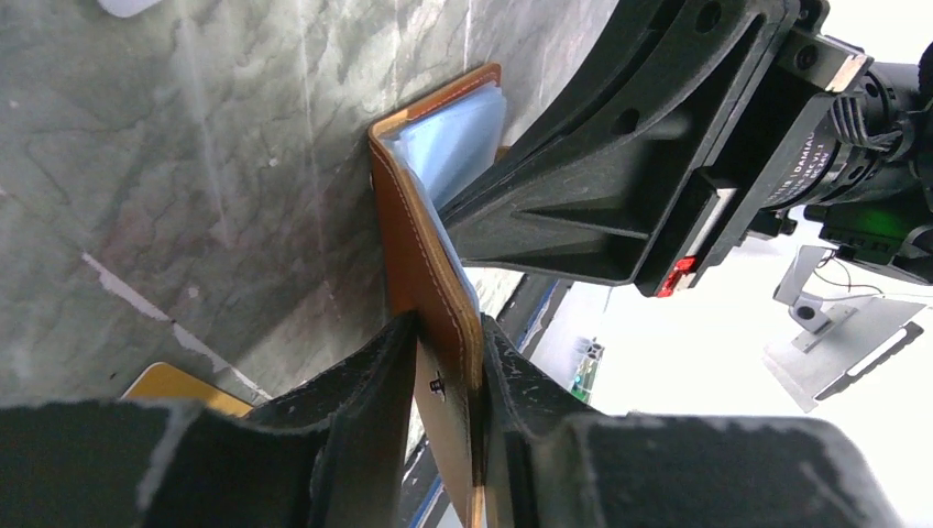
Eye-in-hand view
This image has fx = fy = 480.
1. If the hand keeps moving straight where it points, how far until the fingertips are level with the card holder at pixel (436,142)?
Approx. 5.6 centimeters.
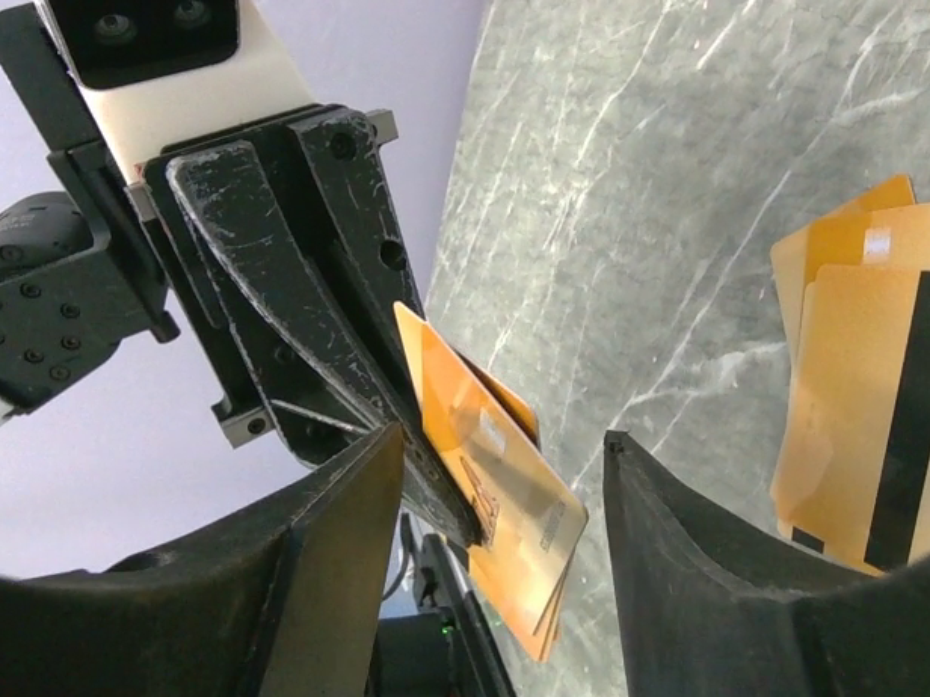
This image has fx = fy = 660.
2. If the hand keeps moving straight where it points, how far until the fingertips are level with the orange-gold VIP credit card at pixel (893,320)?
Approx. 4.7 centimeters.
